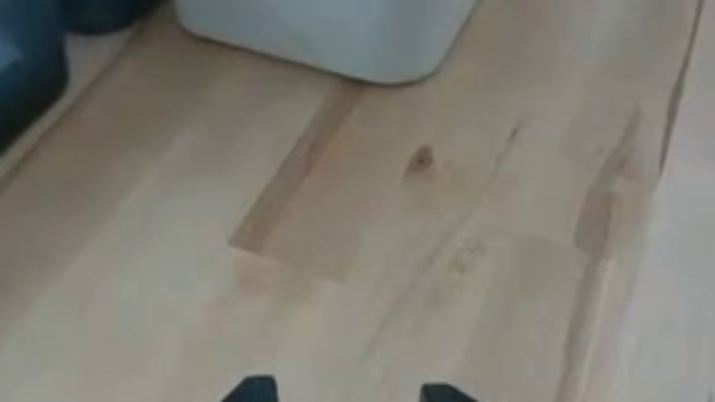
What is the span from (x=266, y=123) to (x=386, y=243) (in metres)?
0.082

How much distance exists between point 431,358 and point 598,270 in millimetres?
72

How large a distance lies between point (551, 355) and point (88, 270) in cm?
16.4

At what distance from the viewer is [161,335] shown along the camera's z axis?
0.881 feet

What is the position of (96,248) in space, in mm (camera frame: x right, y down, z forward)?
(-98, 18, 294)

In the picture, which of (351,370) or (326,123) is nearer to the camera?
(351,370)

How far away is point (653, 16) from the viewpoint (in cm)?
40.2

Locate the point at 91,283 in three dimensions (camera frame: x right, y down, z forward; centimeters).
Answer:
(-9.6, 3.0, 28.3)

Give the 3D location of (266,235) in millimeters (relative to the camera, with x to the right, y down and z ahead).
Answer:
(-34, 13, 300)

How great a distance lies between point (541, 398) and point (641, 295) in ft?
0.187

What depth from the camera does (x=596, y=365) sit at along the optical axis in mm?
266

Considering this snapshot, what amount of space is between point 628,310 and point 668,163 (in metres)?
0.078

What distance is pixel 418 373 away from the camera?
10.31 inches

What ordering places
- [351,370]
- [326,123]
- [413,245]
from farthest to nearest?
[326,123], [413,245], [351,370]

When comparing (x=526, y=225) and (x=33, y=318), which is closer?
(x=33, y=318)

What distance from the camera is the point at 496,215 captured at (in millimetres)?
311

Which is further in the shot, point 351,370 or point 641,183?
point 641,183

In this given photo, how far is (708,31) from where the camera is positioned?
0.395 m

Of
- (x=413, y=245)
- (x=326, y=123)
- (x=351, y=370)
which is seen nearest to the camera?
(x=351, y=370)

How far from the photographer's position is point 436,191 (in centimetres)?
31.9

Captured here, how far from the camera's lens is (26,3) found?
313 millimetres

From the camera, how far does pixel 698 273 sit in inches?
11.57

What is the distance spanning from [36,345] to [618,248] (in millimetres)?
209
